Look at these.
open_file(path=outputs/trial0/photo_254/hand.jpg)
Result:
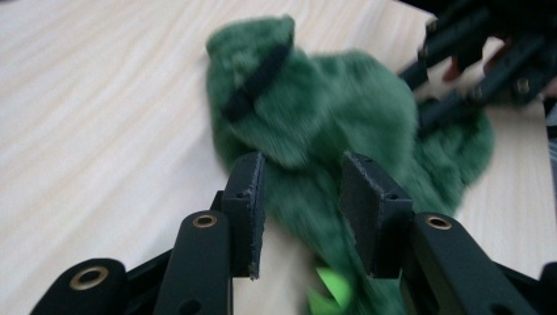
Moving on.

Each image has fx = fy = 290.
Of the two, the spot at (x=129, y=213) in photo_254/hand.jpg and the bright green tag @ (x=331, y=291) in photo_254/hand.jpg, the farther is the spot at (x=129, y=213) in photo_254/hand.jpg.
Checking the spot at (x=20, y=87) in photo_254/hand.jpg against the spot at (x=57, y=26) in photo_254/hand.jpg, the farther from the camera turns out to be the spot at (x=57, y=26) in photo_254/hand.jpg.
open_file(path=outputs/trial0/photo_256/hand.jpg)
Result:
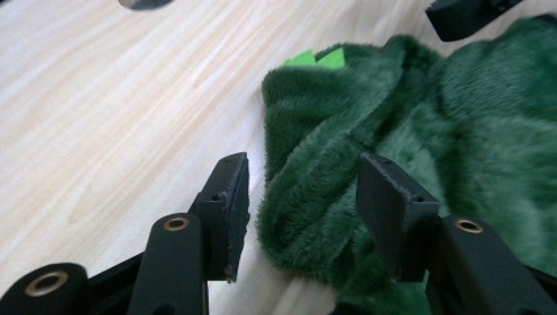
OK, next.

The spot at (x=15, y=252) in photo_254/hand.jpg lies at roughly 15.3 cm from the camera.
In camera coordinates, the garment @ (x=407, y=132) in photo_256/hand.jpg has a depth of 12.8 cm.
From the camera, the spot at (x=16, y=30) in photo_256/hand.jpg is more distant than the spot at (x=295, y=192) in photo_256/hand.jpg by 8.0 cm.
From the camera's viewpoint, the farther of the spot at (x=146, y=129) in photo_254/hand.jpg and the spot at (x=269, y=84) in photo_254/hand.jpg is the spot at (x=146, y=129) in photo_254/hand.jpg.
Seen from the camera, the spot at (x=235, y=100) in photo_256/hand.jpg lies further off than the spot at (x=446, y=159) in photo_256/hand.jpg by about 5.7 cm.
